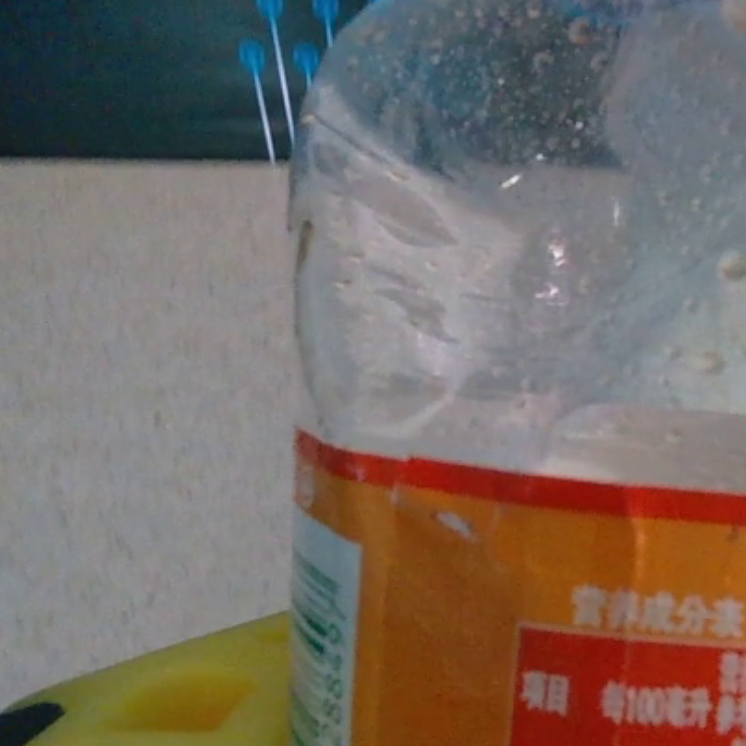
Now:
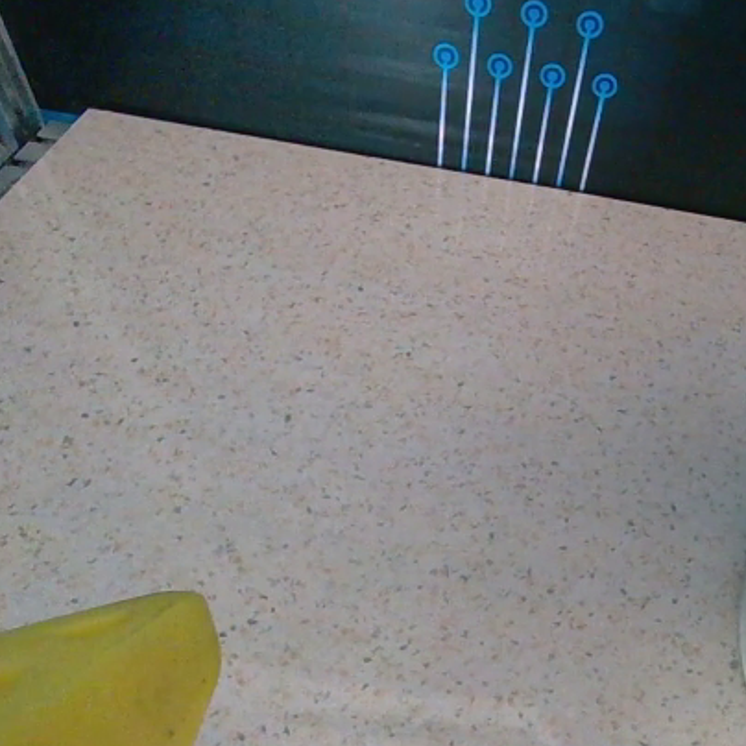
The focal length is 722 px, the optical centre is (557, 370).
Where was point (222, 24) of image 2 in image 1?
[21, 57]
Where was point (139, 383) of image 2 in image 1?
[6, 413]
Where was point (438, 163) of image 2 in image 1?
[271, 158]
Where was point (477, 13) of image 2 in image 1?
[271, 8]
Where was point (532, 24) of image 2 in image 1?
[326, 11]
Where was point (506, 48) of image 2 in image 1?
[308, 37]
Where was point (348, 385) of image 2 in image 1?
[211, 378]
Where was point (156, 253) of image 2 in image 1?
[1, 291]
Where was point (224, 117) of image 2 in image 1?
[49, 148]
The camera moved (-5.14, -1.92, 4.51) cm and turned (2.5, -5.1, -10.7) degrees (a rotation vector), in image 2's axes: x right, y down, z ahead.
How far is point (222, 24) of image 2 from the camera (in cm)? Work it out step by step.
Same point in image 1: (21, 57)
Lens distortion: too large to triangulate
Estimated depth ~ 48.0 cm
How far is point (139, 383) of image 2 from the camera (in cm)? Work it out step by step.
Same point in image 1: (6, 413)
Lens distortion: too large to triangulate
Estimated depth ~ 38.0 cm
